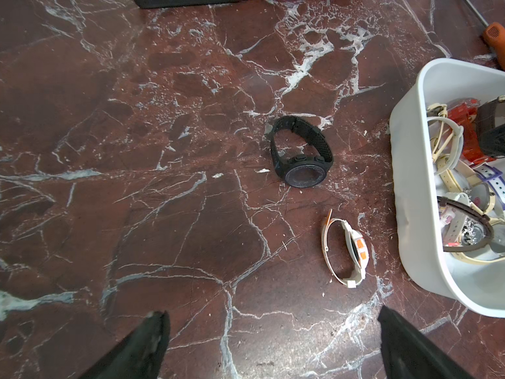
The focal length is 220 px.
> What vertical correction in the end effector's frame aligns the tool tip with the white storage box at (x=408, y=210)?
down: 30 mm
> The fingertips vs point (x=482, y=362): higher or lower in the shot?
higher
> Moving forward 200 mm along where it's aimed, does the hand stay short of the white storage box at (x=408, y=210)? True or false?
false
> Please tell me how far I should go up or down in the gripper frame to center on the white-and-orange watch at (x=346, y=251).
down: 71 mm
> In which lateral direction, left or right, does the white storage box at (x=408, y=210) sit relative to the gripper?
right
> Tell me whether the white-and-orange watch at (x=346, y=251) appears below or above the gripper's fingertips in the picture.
above
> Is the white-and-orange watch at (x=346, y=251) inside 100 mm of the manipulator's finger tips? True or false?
false
